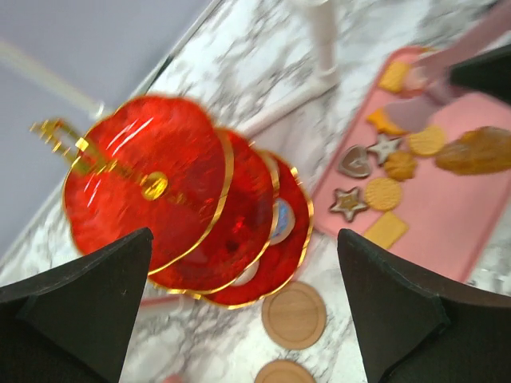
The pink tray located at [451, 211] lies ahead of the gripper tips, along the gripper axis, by 0.16 m.
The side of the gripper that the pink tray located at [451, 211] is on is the right.
